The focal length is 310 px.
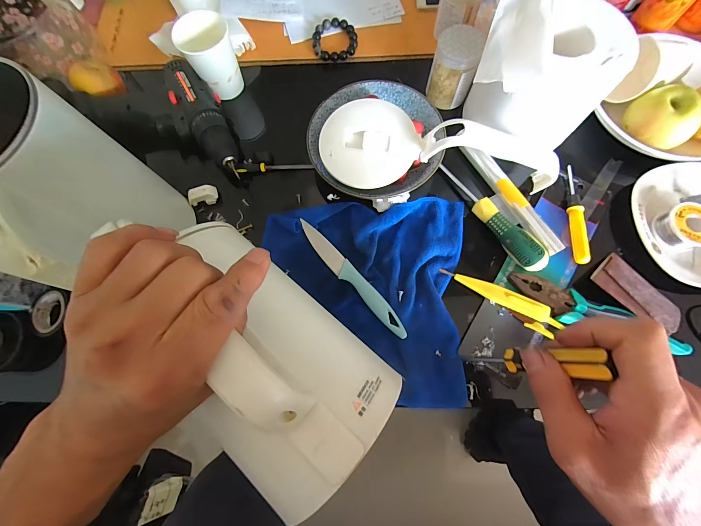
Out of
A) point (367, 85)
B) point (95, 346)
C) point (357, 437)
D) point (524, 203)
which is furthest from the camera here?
point (367, 85)

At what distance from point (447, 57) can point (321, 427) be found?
429 millimetres

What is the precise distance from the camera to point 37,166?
0.239 m

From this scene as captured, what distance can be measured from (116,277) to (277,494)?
188 millimetres

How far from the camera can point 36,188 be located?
235 millimetres

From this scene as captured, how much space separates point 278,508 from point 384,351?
178mm

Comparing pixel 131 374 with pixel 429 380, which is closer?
pixel 131 374

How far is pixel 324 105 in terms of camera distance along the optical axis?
1.374 ft

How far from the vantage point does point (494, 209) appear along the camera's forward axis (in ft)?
1.252

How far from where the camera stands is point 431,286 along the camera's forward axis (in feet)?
1.222

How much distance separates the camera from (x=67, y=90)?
1.346ft

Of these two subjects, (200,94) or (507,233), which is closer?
(507,233)

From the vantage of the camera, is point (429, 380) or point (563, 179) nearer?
point (429, 380)

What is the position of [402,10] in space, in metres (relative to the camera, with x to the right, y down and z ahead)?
(0.083, -0.402, 0.492)

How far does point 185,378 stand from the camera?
0.491ft

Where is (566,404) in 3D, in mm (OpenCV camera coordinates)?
(132, 86, 188)

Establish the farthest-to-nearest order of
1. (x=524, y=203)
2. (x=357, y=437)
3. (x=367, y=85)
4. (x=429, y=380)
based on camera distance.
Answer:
(x=367, y=85), (x=524, y=203), (x=429, y=380), (x=357, y=437)

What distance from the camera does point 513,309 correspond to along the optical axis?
0.363 meters

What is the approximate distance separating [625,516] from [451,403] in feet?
0.590

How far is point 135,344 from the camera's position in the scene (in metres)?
0.142

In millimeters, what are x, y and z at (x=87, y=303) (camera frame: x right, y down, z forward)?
(-125, 19, 147)

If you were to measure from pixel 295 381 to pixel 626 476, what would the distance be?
0.635 ft

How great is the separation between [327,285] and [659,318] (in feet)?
1.216
